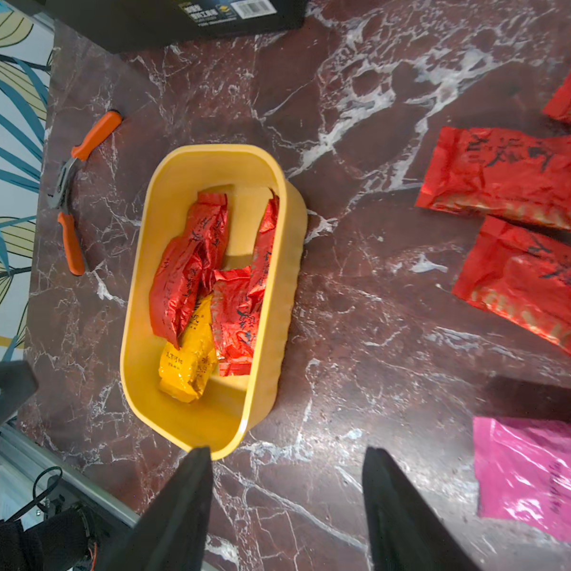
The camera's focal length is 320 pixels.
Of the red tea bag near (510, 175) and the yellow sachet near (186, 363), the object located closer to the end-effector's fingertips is the red tea bag.
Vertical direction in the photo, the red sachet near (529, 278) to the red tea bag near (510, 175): up.
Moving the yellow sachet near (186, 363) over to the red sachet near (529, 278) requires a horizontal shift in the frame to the right.
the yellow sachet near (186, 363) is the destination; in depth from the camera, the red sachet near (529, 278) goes farther
